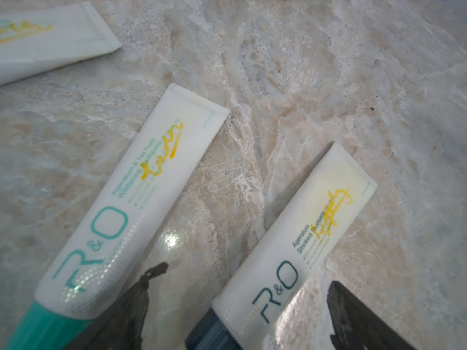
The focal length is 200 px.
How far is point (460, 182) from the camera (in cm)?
19.1
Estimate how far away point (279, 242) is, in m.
0.118
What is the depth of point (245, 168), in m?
0.146
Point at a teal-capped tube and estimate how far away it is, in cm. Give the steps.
Position in the image: (132, 193)
Edge pixels: (88, 210), (146, 248)
Apparent size = √((146 − 88)² + (248 − 210)²) = 69 px
True size ≈ 3.4 cm
Depth = focal length × true size ÷ apparent size = 200 × 3.4 ÷ 69 = 9.9 cm
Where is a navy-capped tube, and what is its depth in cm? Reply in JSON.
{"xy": [296, 242], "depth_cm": 12.0}
